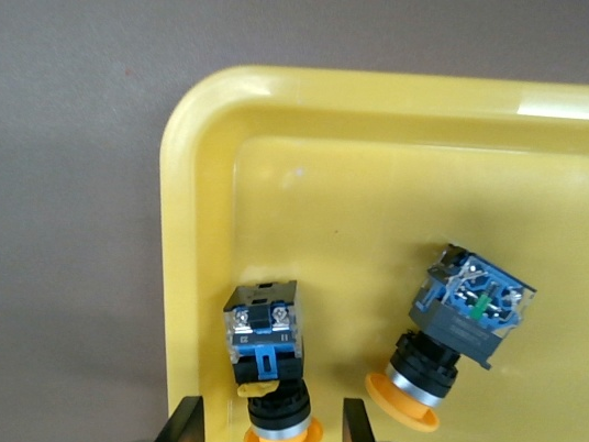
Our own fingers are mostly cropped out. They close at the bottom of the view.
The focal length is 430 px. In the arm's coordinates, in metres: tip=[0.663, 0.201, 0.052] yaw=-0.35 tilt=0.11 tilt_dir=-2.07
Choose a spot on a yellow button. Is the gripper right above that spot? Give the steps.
Yellow button: at (268, 364)
Where the gripper would land: (279, 389)
Offset right in the picture ≈ -0.005 m
Offset up in the picture ≈ 0.013 m
Picture right, in the arm's axes = (cos(yaw), sin(yaw)) = (cos(-0.35), sin(-0.35)) = (0.939, -0.343)
Picture up, in the arm's axes = (-sin(yaw), cos(yaw)) = (0.343, 0.939)
Move = offset right × picture right + offset up × picture up = -0.005 × (0.939, -0.343) + 0.013 × (0.343, 0.939) = (0.000, 0.014) m
New position = tip + move = (0.663, 0.201) + (0.000, 0.014) = (0.663, 0.215) m
Length of the move = √(0.000² + 0.014²) = 0.014 m
Lined up (within 0.02 m)? 0.014 < 0.02, so yes
